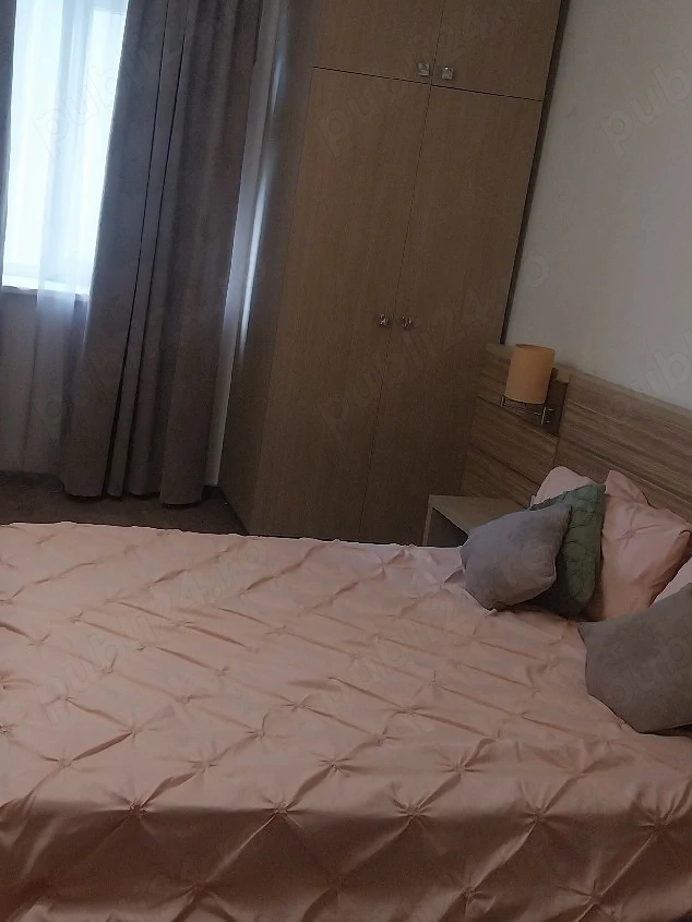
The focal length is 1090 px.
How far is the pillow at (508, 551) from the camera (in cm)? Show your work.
Endpoints: (460, 550), (560, 549)
Physical size ≈ 27.7 cm
Size in pixels = sqrt((560 - 460)^2 + (550 - 549)^2) = 100 px
Distance from the camera = focal length * physical size / size in pixels = 1090 * 27.7 / 100 = 301.9 cm
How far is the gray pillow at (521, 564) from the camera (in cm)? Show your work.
Endpoints: (460, 551), (559, 551)
Physical size ≈ 27.5 cm
Size in pixels = 559 - 460 = 99 px
Distance from the camera = focal length * physical size / size in pixels = 1090 * 27.5 / 99 = 302.8 cm
